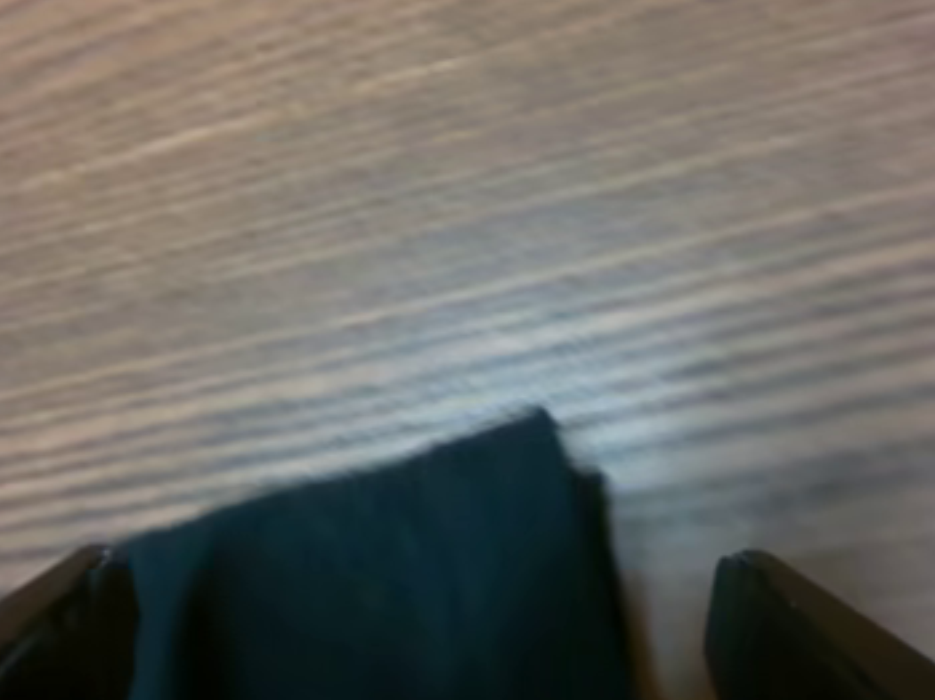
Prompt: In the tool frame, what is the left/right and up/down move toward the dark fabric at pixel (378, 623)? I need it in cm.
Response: 0.7 cm left, 3.5 cm down.

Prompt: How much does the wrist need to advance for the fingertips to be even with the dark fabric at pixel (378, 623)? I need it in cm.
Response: 3.0 cm.

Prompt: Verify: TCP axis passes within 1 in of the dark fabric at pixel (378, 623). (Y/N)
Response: N.

